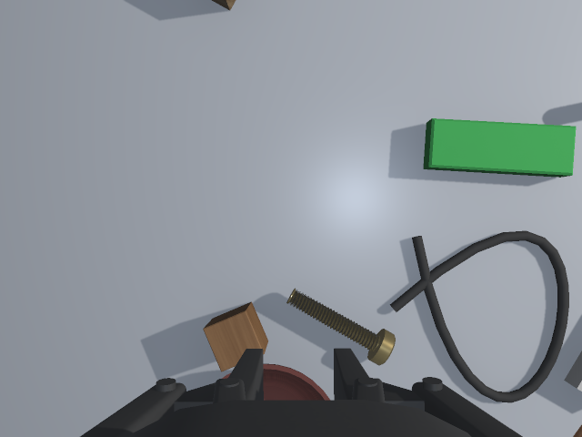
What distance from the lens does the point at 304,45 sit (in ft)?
0.990

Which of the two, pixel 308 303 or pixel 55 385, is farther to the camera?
pixel 55 385

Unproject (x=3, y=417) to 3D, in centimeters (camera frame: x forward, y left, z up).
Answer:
(31.3, 20.6, -14.2)

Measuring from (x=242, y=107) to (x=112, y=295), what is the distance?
16.1cm

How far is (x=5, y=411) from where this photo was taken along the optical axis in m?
0.313

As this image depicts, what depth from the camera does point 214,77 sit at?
30.5 cm

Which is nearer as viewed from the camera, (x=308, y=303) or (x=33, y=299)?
(x=308, y=303)

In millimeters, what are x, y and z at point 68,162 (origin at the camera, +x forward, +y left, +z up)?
(309, 157, 40)

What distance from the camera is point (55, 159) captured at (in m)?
0.310

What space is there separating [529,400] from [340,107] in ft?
0.779

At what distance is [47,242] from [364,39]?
0.864ft

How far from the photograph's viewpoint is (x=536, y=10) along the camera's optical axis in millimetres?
295

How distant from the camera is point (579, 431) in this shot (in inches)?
40.31

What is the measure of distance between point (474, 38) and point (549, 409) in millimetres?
257

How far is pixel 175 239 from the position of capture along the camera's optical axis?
1.006 feet

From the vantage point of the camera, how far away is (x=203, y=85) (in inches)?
12.01

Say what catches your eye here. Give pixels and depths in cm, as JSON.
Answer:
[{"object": "bolt", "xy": [346, 327], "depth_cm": 28.5}, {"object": "block", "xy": [235, 335], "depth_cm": 27.6}]
